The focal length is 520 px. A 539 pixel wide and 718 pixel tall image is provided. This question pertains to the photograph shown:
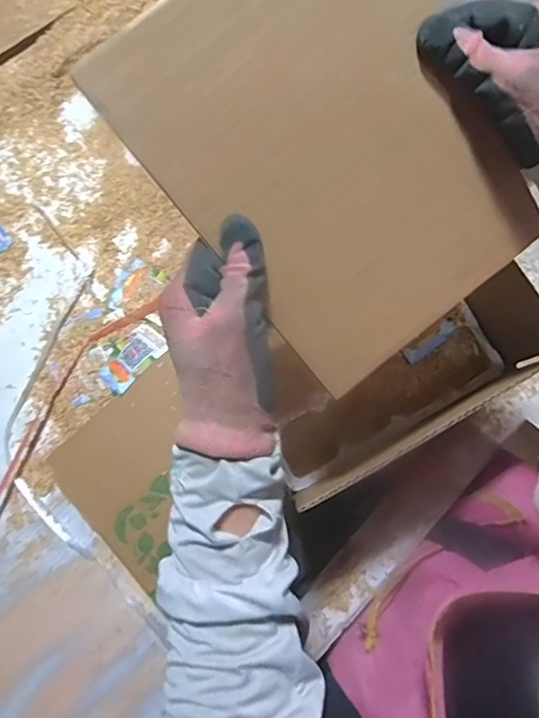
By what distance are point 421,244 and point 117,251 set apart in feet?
1.506

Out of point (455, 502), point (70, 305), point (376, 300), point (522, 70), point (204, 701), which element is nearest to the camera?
point (522, 70)

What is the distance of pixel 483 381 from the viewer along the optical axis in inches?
19.97

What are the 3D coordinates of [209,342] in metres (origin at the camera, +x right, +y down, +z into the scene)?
(-0.030, -0.010, 0.267)

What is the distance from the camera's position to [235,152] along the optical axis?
10.84 inches

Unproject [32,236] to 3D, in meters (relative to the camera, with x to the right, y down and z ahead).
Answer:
(-0.309, -0.164, 0.668)

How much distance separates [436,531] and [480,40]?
1.501 ft

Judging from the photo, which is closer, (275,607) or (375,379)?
(275,607)

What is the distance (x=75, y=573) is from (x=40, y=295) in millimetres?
324

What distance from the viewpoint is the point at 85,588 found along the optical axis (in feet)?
1.982

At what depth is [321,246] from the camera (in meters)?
0.306

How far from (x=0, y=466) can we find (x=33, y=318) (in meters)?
0.176

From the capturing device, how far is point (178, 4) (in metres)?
0.233

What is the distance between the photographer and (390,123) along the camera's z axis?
285 mm

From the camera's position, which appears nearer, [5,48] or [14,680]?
[14,680]

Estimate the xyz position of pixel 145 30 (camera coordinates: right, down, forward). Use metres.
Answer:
(-0.060, -0.160, 0.234)

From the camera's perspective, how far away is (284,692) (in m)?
0.290

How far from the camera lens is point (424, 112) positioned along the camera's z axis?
0.281 metres

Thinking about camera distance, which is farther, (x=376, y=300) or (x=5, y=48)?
(x=5, y=48)

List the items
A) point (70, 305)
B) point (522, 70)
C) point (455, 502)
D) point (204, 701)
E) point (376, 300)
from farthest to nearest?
1. point (70, 305)
2. point (455, 502)
3. point (376, 300)
4. point (204, 701)
5. point (522, 70)

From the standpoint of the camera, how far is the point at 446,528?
537mm

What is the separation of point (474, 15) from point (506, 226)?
0.123m

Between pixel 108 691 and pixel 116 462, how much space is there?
0.732 ft
